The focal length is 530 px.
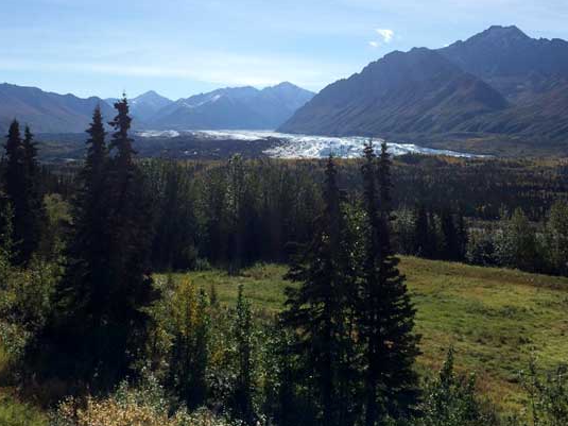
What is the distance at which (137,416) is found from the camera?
1920 cm

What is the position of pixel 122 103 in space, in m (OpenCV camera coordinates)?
(-9.81, -6.64, 31.62)

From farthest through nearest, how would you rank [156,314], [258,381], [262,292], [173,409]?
1. [262,292]
2. [156,314]
3. [258,381]
4. [173,409]

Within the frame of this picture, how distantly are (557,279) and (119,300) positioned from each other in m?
68.6

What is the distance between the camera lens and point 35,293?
100ft

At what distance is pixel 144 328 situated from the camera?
3141 cm

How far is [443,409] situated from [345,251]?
9225mm

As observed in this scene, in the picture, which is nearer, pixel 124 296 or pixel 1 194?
pixel 124 296

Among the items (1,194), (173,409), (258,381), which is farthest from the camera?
(1,194)

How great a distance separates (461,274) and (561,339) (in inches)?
1225

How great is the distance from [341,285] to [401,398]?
25.5 feet

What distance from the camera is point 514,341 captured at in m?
47.6

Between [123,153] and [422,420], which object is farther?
[123,153]

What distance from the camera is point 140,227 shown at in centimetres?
3226

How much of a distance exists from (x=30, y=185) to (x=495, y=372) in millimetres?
46372

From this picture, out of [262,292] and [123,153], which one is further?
[262,292]

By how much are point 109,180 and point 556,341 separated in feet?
133

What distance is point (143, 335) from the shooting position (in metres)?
30.8

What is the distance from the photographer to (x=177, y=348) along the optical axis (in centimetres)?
2928

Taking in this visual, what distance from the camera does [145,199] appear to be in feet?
110

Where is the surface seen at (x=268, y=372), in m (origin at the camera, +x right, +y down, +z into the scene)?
(-0.87, 8.52, 28.30)

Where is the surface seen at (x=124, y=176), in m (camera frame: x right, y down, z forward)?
(-9.65, -2.18, 31.54)

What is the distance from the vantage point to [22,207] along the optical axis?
173 feet
